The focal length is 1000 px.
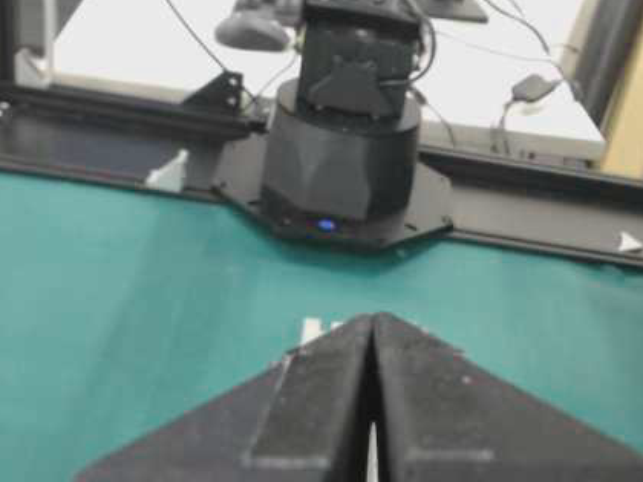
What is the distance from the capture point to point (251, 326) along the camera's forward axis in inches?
22.88

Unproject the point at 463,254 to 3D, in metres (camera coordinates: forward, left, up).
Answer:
(0.698, -0.100, -0.010)

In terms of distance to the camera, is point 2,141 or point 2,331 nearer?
point 2,331

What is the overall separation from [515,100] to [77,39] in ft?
1.534

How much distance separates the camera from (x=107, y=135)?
0.785 meters

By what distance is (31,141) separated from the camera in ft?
2.477

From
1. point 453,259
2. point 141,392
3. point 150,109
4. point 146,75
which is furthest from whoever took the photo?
point 146,75

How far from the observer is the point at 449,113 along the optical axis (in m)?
1.041

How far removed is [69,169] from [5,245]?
0.344ft

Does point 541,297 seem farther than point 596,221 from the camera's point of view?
No

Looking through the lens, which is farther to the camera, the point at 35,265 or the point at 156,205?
the point at 156,205

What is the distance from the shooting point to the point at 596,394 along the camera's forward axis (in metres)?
0.574

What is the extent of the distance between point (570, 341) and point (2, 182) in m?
0.392

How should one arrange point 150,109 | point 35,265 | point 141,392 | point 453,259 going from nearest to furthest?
point 141,392 → point 35,265 → point 453,259 → point 150,109

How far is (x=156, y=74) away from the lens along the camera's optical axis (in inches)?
39.04

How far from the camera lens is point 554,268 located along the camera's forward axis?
2.304 ft

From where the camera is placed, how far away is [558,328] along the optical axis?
2.072 feet

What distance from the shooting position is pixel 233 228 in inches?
26.74

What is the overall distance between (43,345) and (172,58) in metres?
0.548

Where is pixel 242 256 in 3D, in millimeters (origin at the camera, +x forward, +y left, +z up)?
(651, 51, -10)

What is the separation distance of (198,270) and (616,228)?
0.341 metres

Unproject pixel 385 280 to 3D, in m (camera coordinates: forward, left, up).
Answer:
(0.650, -0.042, -0.026)

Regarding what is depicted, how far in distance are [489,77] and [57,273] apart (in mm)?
698
